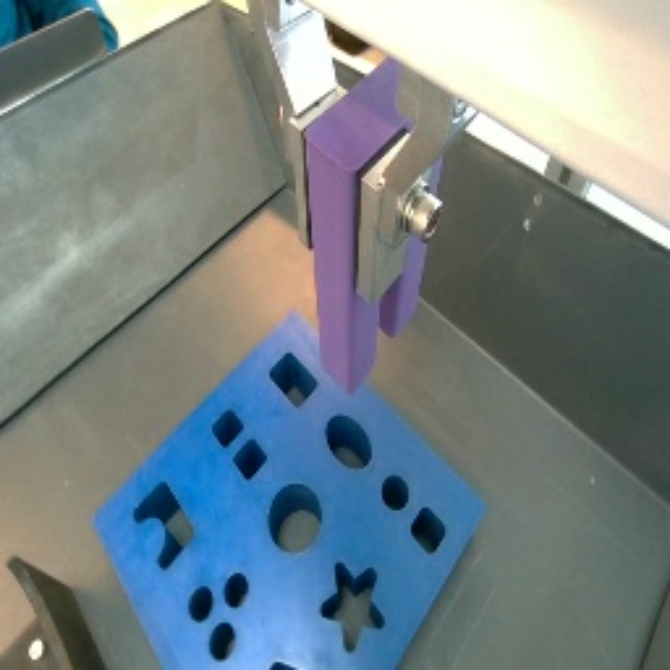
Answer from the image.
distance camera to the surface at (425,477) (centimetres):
33.4
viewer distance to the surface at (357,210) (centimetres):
12.5
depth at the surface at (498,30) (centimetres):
6.6
